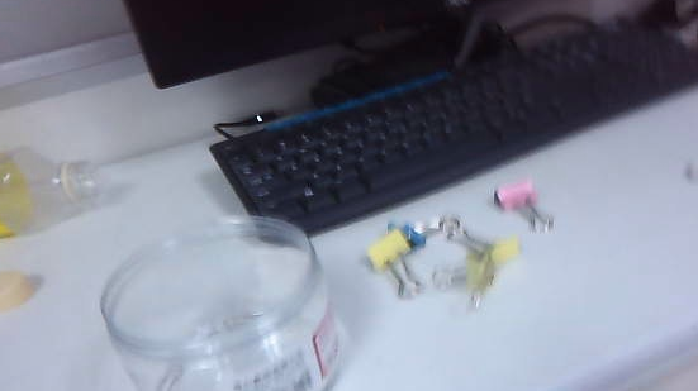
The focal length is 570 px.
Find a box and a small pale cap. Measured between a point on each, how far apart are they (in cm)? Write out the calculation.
Box: at (227, 332), depth ≈ 23.2 cm
Small pale cap: at (4, 291), depth ≈ 37.6 cm
Difference in the image plane ≈ 18.2 cm
Depth difference = 37.6 − 23.2 = 14.4 cm
Straight-line distance = √(difference in the image plane² + depth difference²) = √(18.2² + 14.4²) = 23.2 cm
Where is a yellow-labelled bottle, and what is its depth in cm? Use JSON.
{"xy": [10, 192], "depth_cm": 44.0}
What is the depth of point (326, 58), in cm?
59.2
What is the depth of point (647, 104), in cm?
48.9
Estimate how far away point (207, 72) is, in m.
0.47
